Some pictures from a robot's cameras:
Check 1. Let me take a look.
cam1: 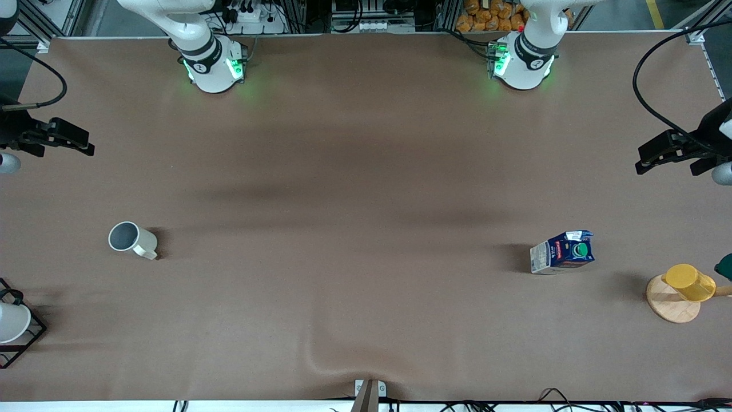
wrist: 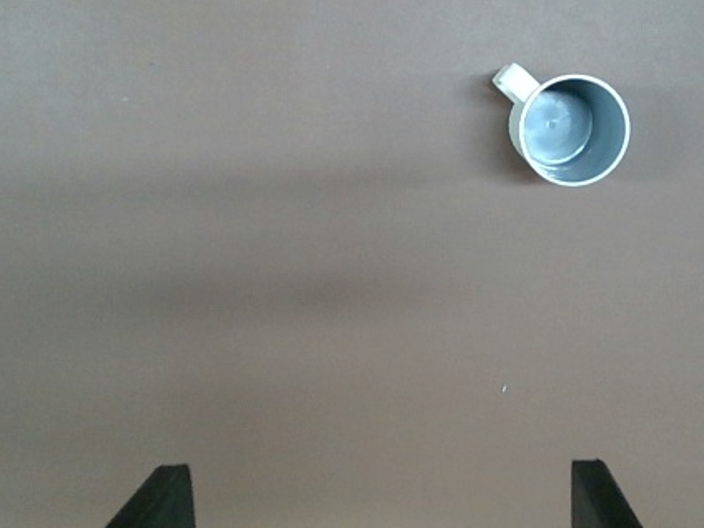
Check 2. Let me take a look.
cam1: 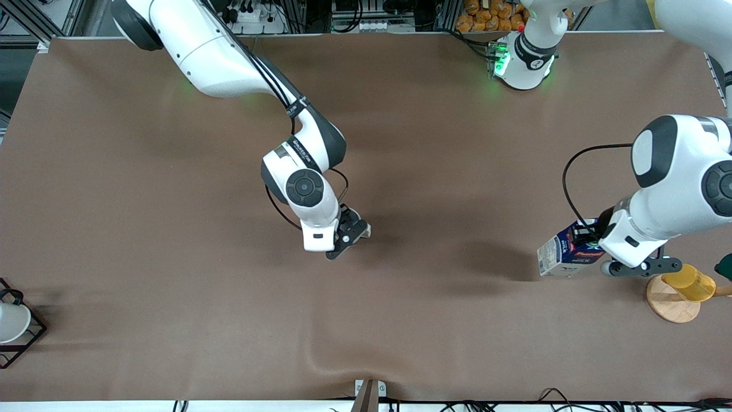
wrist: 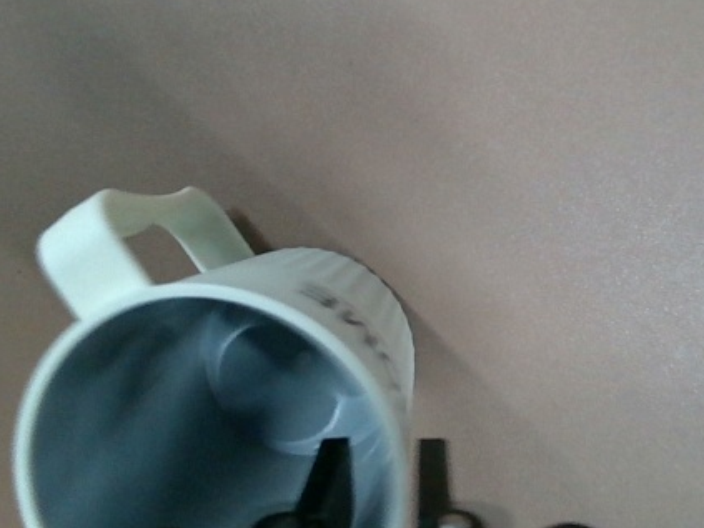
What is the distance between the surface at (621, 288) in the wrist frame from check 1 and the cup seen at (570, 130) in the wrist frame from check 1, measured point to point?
0.160m.
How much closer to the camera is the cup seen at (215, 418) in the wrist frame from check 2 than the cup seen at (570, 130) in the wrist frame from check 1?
0.297m.
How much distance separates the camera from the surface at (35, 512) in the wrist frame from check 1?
0.717m.
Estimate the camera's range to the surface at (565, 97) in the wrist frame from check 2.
0.199m.
